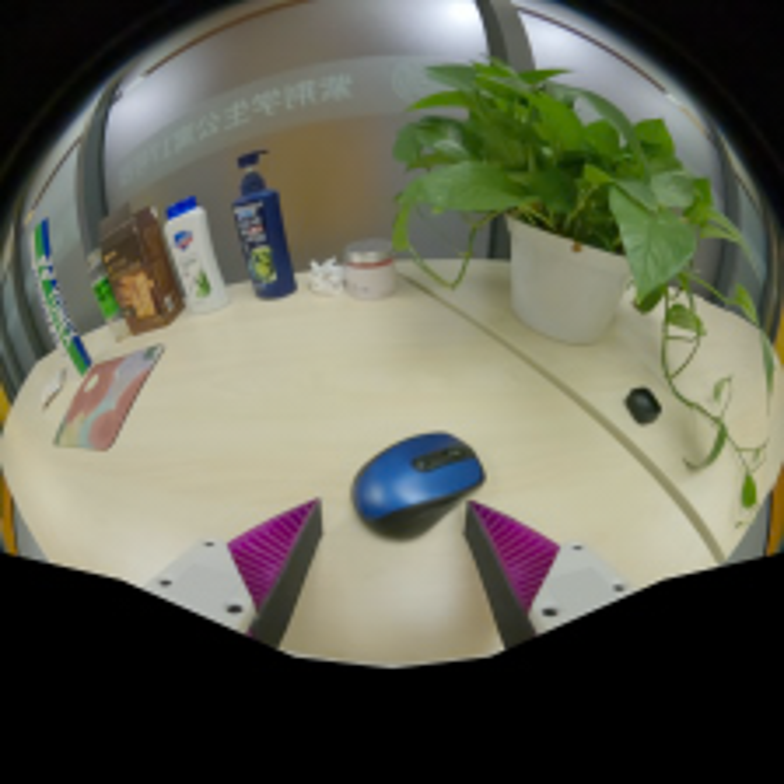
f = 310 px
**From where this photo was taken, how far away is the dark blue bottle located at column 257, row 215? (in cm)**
33.5 cm

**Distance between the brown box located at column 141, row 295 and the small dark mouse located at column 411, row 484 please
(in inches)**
21.1 in

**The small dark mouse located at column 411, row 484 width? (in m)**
0.055 m

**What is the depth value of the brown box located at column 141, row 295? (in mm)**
373 mm

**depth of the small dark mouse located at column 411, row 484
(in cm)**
18.2 cm

